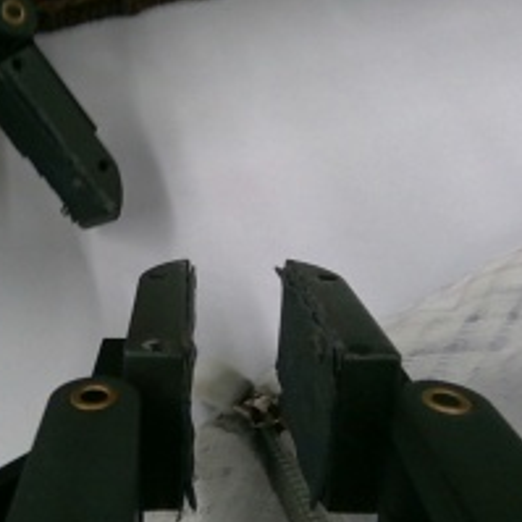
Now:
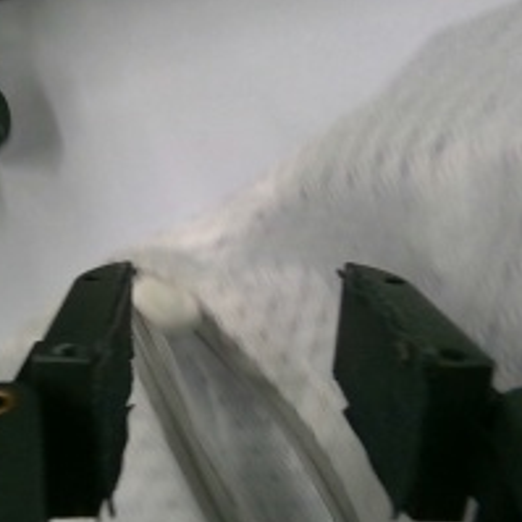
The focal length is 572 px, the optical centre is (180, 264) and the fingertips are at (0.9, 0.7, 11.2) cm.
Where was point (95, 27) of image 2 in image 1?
[204, 62]
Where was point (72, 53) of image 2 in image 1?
[178, 97]
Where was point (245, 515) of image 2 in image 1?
out of view
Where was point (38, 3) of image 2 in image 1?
[135, 30]
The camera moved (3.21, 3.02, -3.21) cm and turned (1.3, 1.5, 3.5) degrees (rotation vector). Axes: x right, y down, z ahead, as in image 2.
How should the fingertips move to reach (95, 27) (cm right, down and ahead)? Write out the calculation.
In image 1: (204, 62)
Lens distortion: small
Corrected for the turn = (204, 62) rotated by (-1.3, -1.5, -3.5) degrees = (177, 76)
Parallax in x = 177 - 95 = 82 px
Pixels from centre = 177 - 180 = -3 px
Depth = (focal length * move right - pixels from centre * move ahead) / parallax = (572 * 3.21 - (-3) * (-3.21)) / 82 = (1836.12 - 9.63) / 82 = 1826.49 / 82 = 22.3 cm
Right of the camera = (x - centre x) * depth / focal length = (95 - 180) * 22.3 / 572 = -3.3 cm
Down from the camera = (y - centre y) * depth / focal length = (27 - 264) * 22.3 / 572 = -9.2 cm
Offset = (right, down, depth) - fingertips = (-3.3, -9.2, 22.3) - (0.9, 0.7, 11.2) = (-4.2, -9.9, 11.1) cm
Would closing now pinch that exact spot? no
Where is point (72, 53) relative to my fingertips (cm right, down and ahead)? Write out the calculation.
In image 1: (178, 97)
Lens distortion: small
Corrected for the turn = (178, 97) rotated by (-1.3, -1.5, -3.5) degrees = (153, 112)
Parallax in x = 153 - 72 = 81 px
Pixels from centre = 153 - 180 = -27 px
Depth = (focal length * move right - pixels from centre * move ahead) / parallax = (572 * 3.21 - (-27) * (-3.21)) / 81 = (1836.12 - 86.67) / 81 = 1749.45 / 81 = 21.6 cm
Right of the camera = (x - centre x) * depth / focal length = (72 - 180) * 21.6 / 572 = -4.1 cm
Down from the camera = (y - centre y) * depth / focal length = (53 - 264) * 21.6 / 572 = -8.0 cm
Offset = (right, down, depth) - fingertips = (-4.1, -8.0, 21.6) - (0.9, 0.7, 11.2) = (-5.0, -8.7, 10.4) cm
Would closing now pinch that exact spot? no
